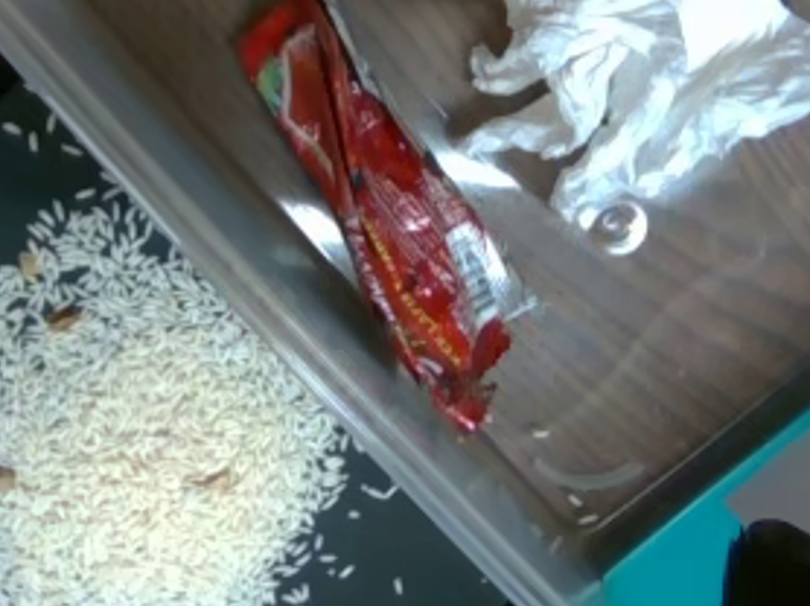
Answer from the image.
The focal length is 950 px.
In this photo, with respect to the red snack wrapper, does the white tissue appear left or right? right
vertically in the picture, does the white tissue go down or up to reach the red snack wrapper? down
